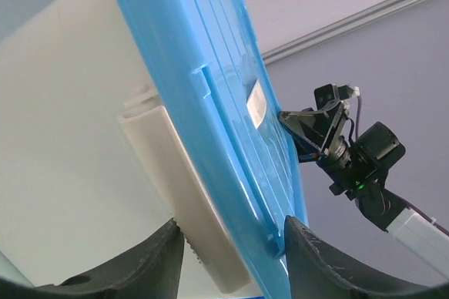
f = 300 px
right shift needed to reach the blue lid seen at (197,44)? no
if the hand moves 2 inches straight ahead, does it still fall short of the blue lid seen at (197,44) no
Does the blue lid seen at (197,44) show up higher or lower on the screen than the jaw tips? higher
